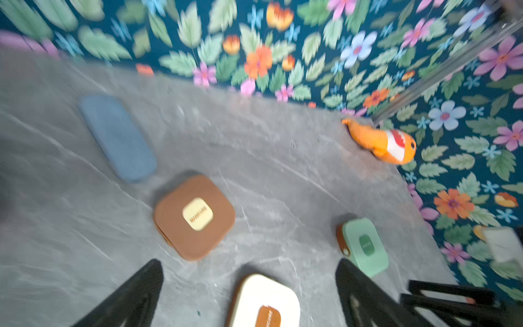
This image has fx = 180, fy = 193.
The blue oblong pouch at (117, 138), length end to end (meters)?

About 0.164 meters.

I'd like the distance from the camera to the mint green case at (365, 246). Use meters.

Around 0.410 meters.

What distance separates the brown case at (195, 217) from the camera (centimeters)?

It's roughly 28.9 centimeters from the lens.

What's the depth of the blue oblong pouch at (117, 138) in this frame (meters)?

I'd estimate 0.288 meters.

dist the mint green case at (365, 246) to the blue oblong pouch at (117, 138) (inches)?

Straight line: 20.8 inches.

